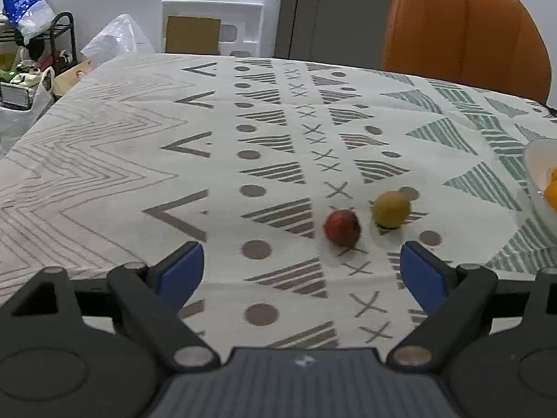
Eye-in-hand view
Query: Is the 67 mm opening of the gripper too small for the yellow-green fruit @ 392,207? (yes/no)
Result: no
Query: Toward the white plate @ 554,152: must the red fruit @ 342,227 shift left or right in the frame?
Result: right
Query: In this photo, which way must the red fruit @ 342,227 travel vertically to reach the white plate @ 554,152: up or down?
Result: up
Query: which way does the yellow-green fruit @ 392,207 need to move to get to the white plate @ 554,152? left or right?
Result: right
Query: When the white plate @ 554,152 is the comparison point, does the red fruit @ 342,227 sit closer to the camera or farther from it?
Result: closer
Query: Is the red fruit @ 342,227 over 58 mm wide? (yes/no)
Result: no
